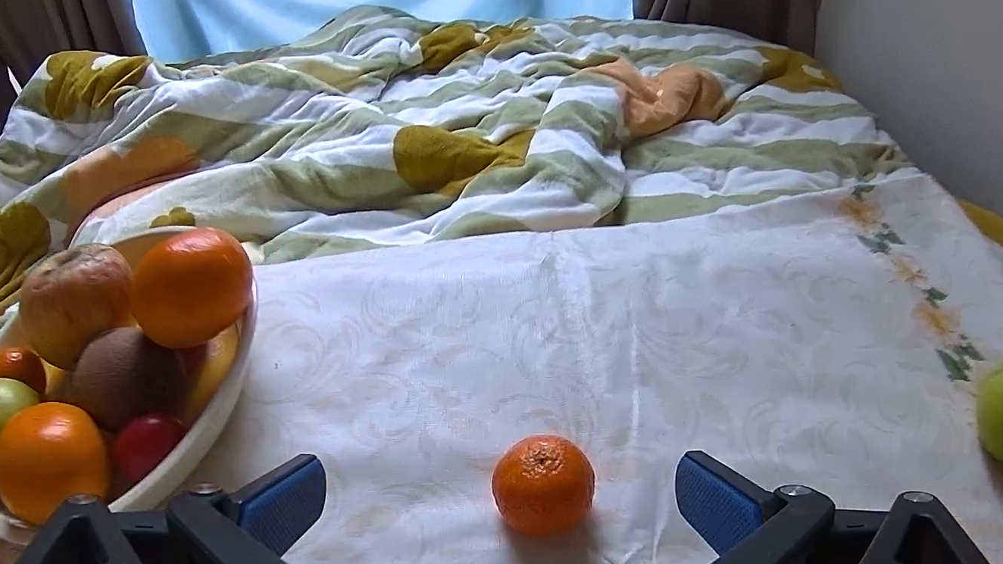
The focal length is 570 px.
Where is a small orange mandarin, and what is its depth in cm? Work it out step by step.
Pixel: (542, 484)
Edges: (491, 492), (595, 479)
Size in pixels = √((595 − 491)² + (492 − 479)²) = 105 px
True size ≈ 3.5 cm
Distance from the camera = focal length × true size / size in pixels = 570 × 3.5 / 105 = 19.0 cm
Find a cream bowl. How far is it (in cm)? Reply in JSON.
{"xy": [199, 438], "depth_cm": 19.1}
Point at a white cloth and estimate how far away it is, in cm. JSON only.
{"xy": [654, 332], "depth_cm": 25.3}
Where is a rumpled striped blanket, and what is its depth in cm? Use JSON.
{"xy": [426, 143], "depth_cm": 64.1}
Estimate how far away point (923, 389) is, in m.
0.22
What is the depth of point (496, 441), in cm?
22.0
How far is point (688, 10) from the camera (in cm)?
113.2
